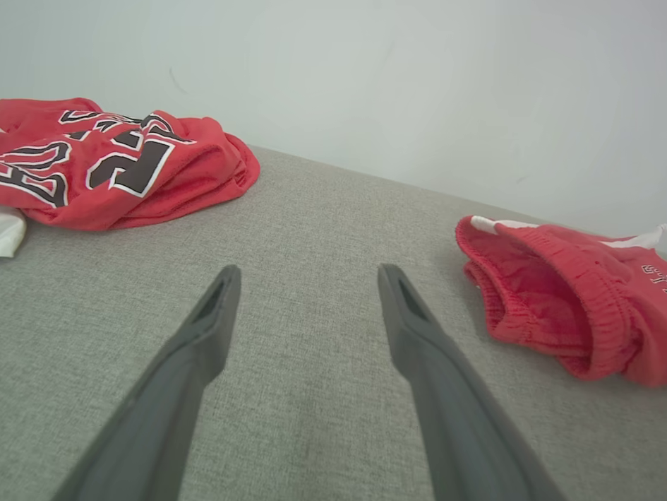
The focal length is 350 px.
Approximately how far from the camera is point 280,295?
214 mm

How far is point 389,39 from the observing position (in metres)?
0.505

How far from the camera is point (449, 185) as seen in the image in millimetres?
607

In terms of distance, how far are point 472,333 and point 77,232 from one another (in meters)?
0.271

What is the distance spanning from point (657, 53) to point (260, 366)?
666mm

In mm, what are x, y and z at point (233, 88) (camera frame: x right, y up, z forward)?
(-159, 259, 549)

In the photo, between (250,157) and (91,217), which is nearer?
(91,217)

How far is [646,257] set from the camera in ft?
0.911

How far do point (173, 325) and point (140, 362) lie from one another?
2.6 centimetres

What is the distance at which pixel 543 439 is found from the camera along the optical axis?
176mm

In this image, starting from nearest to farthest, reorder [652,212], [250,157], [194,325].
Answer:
[194,325]
[250,157]
[652,212]

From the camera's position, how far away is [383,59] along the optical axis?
1.697 feet

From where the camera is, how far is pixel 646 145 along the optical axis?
55.2cm

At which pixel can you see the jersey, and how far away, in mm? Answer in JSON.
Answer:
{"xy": [100, 166], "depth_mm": 235}

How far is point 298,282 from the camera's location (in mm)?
225

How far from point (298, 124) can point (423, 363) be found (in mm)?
552

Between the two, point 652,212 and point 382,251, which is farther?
point 652,212

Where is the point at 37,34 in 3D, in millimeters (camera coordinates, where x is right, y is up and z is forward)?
(-482, 356, 517)

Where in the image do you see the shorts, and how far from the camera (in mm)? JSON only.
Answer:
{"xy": [594, 307], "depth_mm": 183}
